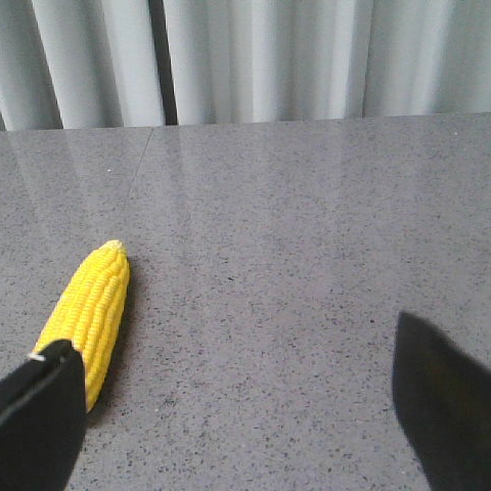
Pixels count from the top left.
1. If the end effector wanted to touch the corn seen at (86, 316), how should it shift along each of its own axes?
left by 4.2 inches, then down by 4.2 inches, then forward by 8.3 inches
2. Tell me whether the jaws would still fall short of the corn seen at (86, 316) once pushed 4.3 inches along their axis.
yep
